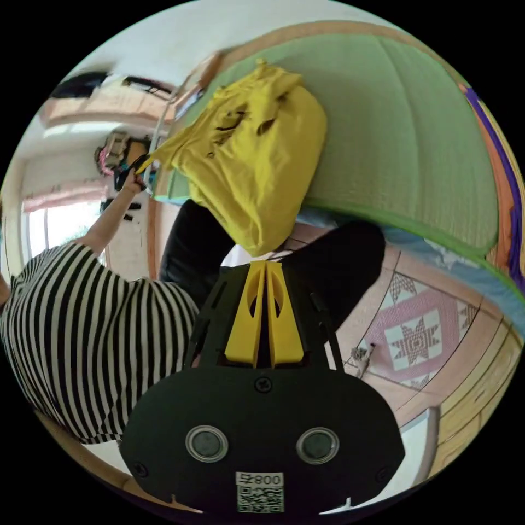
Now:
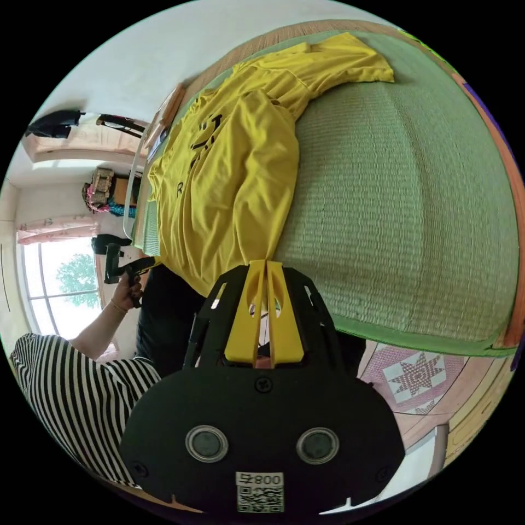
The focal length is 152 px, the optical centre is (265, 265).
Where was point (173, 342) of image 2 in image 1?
[205, 264]
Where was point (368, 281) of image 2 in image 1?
[388, 183]
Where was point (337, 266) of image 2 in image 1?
[367, 173]
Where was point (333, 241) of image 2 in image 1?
[364, 159]
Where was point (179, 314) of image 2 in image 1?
[212, 240]
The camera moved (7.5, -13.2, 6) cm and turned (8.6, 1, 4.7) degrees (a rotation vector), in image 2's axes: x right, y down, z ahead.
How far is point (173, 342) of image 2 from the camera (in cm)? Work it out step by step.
Match in image 1: (205, 264)
Lens distortion: too large to triangulate
Depth ~ 32.8 cm
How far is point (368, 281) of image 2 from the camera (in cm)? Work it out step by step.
Match in image 1: (388, 183)
Lens distortion: too large to triangulate
Depth ~ 13.4 cm
